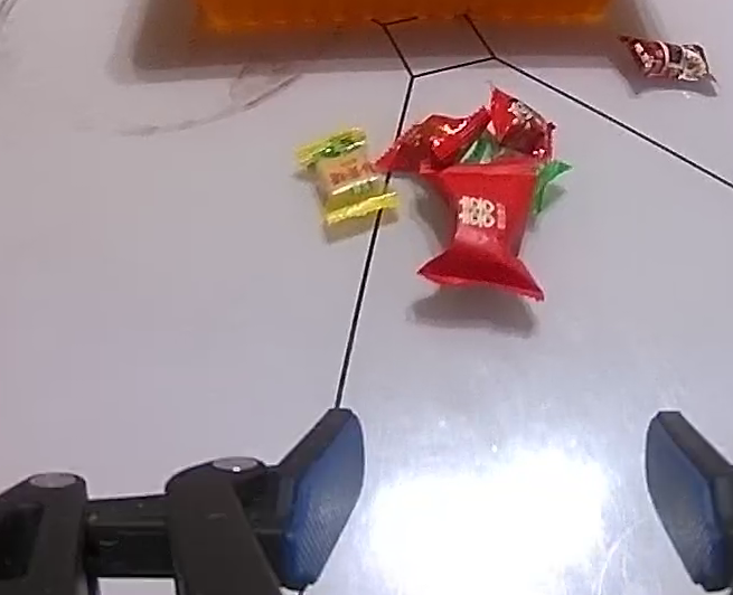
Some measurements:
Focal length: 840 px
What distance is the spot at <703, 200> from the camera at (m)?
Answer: 0.358 m
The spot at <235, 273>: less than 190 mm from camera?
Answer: no
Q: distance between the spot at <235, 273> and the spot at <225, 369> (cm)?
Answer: 4.5 cm
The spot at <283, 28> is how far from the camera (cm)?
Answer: 43.0 cm
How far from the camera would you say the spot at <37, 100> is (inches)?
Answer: 16.1 in
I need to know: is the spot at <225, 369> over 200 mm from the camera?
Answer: yes
